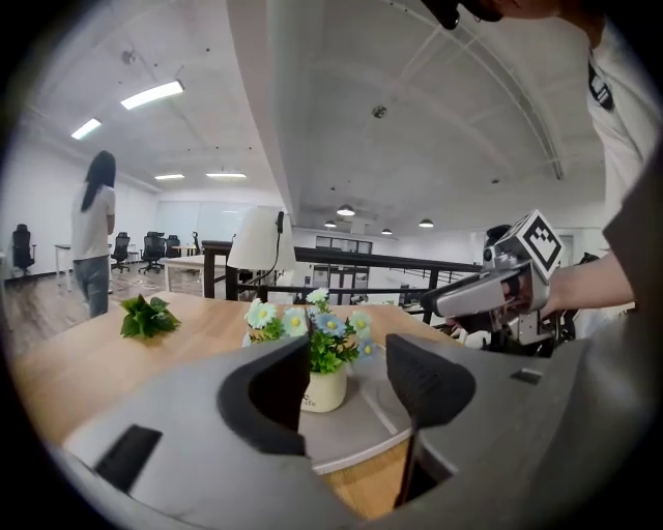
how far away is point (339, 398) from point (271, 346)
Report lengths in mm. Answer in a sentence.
distance from point (271, 346) to point (339, 398) is roughly 214 mm
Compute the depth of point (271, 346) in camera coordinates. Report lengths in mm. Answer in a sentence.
Looking through the camera, point (271, 346) is about 72 mm away.
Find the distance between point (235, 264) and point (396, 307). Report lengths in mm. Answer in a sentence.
Point (235, 264) and point (396, 307) are 711 mm apart.
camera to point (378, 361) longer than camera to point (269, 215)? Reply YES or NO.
NO
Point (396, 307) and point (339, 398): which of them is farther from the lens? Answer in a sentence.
Given point (396, 307) and point (339, 398), the farther one from the lens is point (396, 307).
